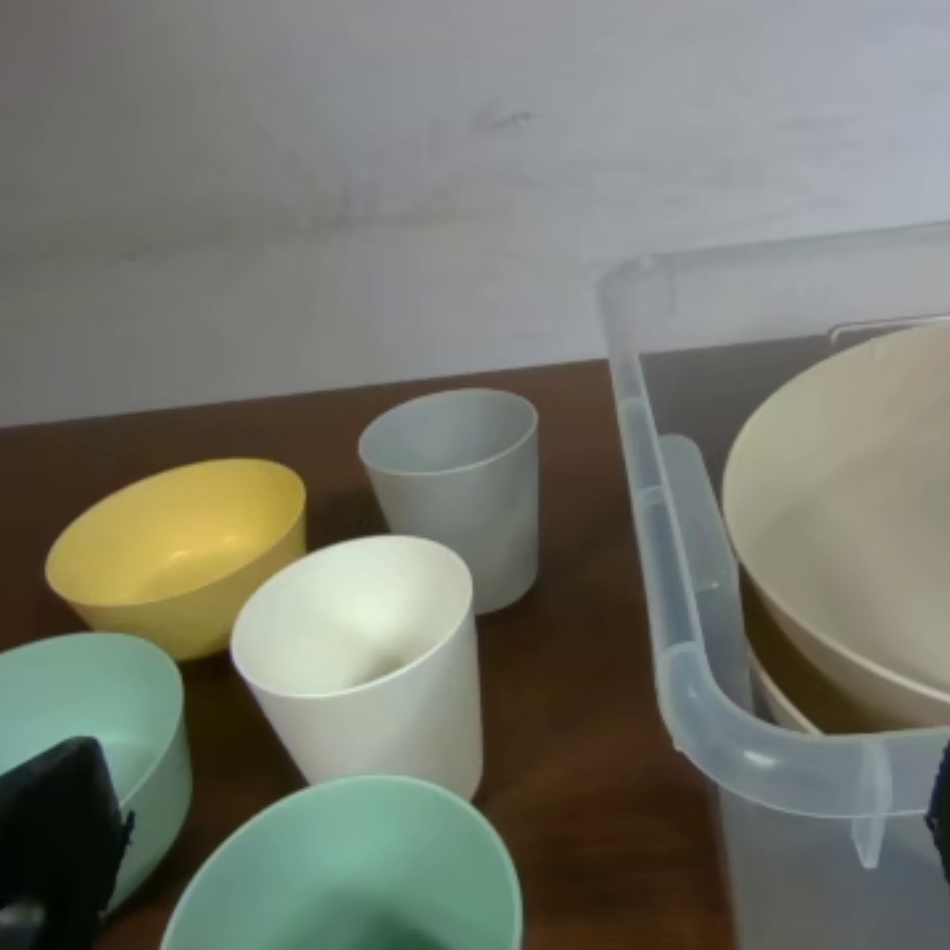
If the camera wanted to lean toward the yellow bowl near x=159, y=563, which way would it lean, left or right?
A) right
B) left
B
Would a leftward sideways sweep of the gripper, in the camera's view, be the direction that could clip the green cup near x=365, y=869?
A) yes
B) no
A
